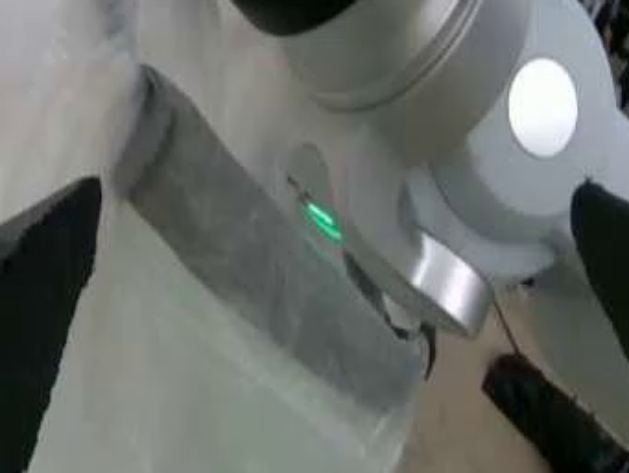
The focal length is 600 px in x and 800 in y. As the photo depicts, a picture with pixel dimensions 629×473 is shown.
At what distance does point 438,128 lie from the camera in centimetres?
18.4

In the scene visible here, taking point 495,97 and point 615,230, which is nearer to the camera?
point 615,230

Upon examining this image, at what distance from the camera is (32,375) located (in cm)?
9.7

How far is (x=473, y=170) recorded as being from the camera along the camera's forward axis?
0.194m

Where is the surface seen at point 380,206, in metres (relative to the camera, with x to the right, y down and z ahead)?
(0.021, -0.007, 0.199)

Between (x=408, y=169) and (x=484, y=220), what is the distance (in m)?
0.028

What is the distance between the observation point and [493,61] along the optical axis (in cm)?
18.1

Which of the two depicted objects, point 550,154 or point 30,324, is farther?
point 550,154

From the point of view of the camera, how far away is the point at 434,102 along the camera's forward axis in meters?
0.178

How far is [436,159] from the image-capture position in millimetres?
194

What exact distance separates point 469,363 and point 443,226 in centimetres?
108.3

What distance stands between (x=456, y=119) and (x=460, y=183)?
0.019 m

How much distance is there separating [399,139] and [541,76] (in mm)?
51

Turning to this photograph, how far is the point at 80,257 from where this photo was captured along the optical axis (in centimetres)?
11.7

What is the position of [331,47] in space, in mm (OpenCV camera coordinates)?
(4, -39, 163)

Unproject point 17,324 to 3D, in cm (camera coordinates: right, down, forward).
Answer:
(-4.7, 1.0, 9.2)

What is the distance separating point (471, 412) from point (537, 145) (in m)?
1.001

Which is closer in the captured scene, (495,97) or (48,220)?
(48,220)

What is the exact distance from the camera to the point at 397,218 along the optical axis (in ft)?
0.661

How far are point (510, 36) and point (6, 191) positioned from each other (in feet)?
1.484

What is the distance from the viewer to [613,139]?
8.16 inches
